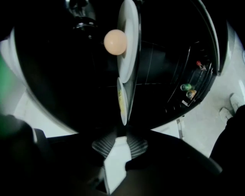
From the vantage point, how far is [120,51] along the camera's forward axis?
0.082 m

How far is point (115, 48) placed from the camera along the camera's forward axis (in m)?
0.075

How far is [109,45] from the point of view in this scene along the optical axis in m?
0.074
